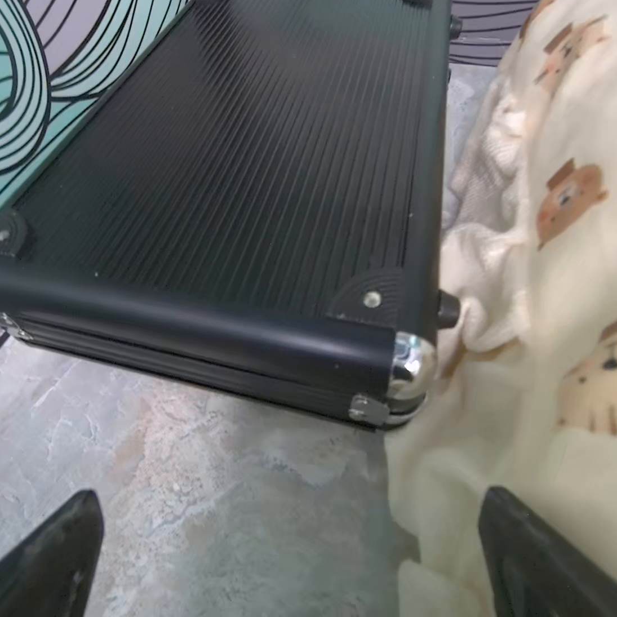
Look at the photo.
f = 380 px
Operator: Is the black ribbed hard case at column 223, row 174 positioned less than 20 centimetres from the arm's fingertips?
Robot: yep
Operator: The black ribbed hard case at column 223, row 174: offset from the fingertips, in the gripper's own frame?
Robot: 3.2 centimetres left, 5.0 centimetres up and 12.0 centimetres forward
